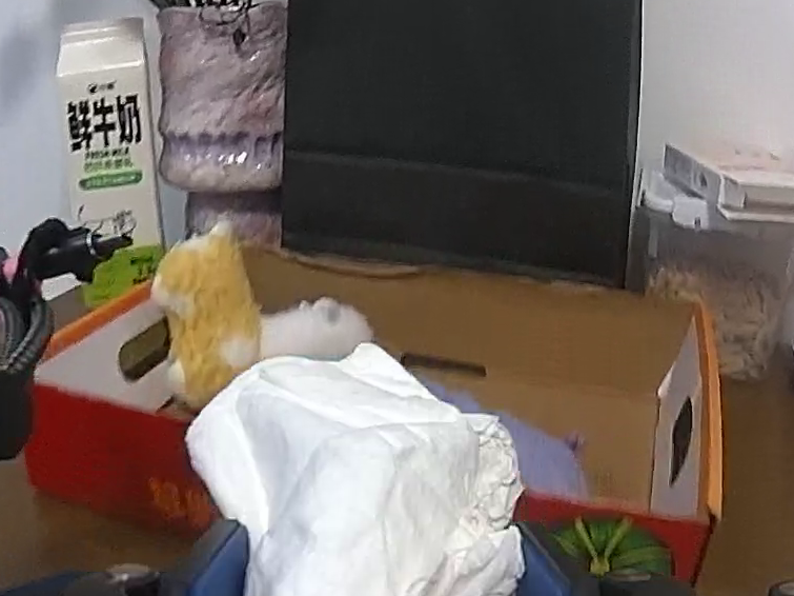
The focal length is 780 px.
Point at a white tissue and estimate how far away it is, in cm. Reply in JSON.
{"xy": [374, 499], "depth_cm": 12.0}
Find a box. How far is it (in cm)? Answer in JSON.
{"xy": [105, 110], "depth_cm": 55.9}
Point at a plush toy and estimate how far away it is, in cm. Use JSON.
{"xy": [217, 329], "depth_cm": 43.2}
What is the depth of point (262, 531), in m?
0.127
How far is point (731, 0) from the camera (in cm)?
50.1
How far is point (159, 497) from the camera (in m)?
0.345
